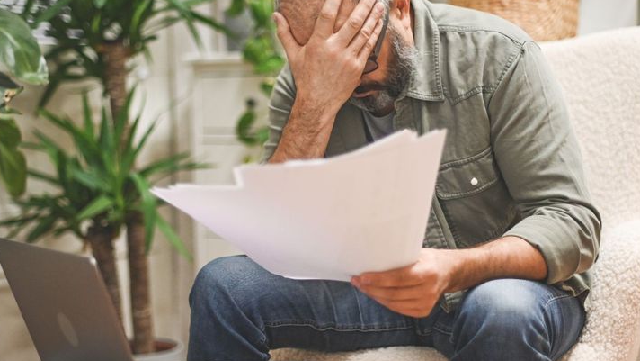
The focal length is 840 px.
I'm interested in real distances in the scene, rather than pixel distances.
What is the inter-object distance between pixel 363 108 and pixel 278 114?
6.2 inches

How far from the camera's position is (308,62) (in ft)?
4.00

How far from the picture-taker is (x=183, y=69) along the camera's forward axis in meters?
2.62

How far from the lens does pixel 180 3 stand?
7.02ft

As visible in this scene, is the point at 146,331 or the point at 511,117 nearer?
the point at 511,117

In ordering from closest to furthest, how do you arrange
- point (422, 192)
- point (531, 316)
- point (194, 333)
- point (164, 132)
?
1. point (422, 192)
2. point (531, 316)
3. point (194, 333)
4. point (164, 132)

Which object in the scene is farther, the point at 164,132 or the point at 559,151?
the point at 164,132

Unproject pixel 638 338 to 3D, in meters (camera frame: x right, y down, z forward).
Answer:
(0.46, 0.23, 1.21)

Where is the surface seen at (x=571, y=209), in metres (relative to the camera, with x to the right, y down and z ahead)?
(0.34, 0.04, 1.13)

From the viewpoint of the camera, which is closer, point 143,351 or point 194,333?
point 194,333

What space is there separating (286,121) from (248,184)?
0.67 metres

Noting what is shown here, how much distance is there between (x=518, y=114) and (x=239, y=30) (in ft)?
4.73

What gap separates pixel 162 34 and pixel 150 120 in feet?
0.90

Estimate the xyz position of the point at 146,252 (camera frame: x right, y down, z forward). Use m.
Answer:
(-0.45, 0.19, 2.17)

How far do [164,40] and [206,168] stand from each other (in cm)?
52

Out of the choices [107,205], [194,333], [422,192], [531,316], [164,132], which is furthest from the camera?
[164,132]

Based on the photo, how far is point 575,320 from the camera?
1.15 meters

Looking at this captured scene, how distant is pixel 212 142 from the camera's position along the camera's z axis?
237 centimetres

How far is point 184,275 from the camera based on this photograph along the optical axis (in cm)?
264

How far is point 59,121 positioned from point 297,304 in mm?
1116

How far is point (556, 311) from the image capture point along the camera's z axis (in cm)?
109

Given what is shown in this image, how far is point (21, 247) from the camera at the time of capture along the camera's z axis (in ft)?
2.88

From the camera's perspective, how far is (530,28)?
1.87 m
